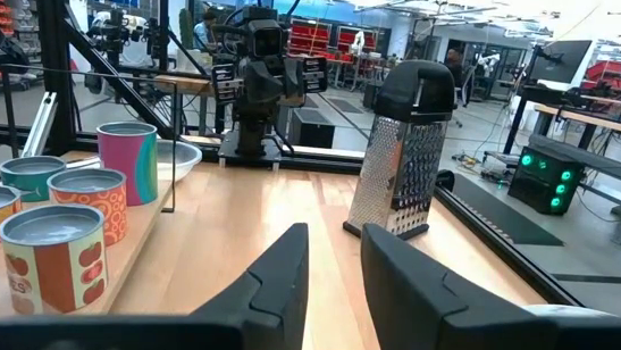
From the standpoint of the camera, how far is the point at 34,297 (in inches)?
9.58

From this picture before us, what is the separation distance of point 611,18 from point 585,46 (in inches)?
28.31

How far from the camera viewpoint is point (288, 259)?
0.078 metres

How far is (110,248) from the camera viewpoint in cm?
33.4

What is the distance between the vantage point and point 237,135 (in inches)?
31.79

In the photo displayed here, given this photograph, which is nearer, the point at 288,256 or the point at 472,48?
the point at 288,256

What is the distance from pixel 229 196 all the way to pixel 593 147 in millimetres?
3766

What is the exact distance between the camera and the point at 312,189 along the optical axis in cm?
67.5

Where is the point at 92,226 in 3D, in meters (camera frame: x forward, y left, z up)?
(0.274, 0.167, -0.040)

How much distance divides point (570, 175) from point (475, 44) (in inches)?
93.29

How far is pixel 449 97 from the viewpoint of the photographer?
1.643 ft

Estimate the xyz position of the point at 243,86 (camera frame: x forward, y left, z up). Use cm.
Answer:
(56.0, 10.3, 13.4)

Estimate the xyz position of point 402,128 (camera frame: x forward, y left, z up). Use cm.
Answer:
(46.2, -11.4, 5.7)

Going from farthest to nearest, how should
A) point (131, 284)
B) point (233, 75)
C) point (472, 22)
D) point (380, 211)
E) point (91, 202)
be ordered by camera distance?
point (472, 22) → point (233, 75) → point (380, 211) → point (131, 284) → point (91, 202)

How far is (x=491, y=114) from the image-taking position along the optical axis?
4830mm

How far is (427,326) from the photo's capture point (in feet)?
0.206

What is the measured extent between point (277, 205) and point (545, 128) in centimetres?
378.6

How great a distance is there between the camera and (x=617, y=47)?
12.133 ft

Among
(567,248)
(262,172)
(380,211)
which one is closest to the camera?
(380,211)

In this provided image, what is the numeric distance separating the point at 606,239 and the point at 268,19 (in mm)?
3168

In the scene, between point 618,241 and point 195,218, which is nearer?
point 195,218

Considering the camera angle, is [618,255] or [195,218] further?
[618,255]

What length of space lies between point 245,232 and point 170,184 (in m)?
0.126
